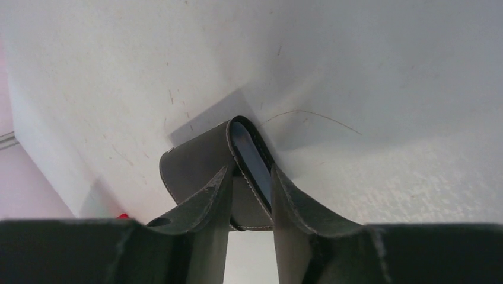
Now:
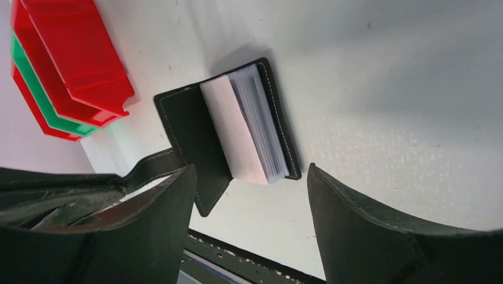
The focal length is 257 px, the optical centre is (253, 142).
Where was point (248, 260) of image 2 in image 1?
out of view
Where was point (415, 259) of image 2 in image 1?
on the gripper
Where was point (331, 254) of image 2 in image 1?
on the gripper
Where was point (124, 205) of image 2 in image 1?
on the gripper
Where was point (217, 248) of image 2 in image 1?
out of view
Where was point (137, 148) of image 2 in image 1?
out of view
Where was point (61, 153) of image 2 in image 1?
out of view
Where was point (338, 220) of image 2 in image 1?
on the gripper
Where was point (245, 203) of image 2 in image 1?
out of view
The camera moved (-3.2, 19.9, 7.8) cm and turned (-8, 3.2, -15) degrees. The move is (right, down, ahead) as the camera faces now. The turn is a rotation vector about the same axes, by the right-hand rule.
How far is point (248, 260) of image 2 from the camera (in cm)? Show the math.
Same point in image 1: out of view, so can't triangulate
Depth by eye ≈ 34.3 cm
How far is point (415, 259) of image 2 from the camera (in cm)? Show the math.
Same point in image 1: it moves with the camera, so can't triangulate
Depth by eye ≈ 5.2 cm
